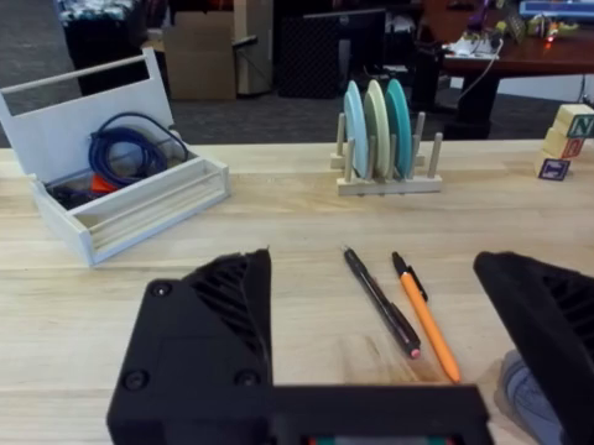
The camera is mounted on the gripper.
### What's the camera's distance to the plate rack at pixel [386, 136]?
Approximately 49.5 centimeters.

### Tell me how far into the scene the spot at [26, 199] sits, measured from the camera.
Somewhere near 53.0 centimeters.

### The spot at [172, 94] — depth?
Approximately 310.4 centimeters.

